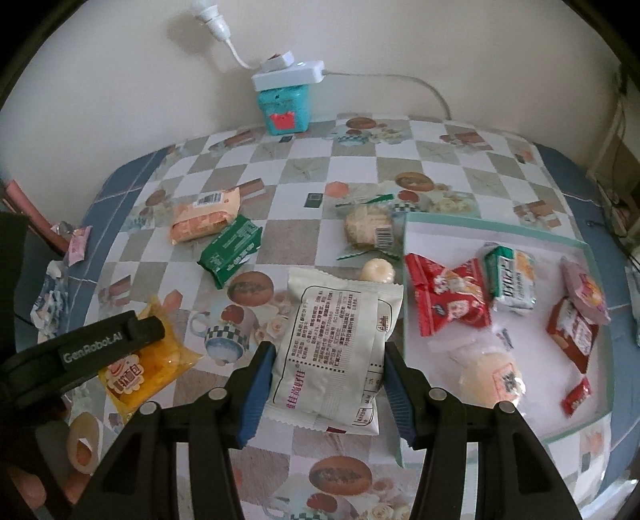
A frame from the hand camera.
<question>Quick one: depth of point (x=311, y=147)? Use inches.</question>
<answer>14.0</answer>
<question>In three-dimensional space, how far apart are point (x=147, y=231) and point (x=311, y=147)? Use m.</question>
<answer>0.305</answer>
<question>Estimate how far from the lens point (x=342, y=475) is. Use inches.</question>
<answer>6.5</answer>
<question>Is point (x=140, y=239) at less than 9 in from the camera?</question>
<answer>no</answer>
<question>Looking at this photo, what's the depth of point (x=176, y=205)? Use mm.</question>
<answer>341</answer>
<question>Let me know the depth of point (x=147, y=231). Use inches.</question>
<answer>12.8</answer>
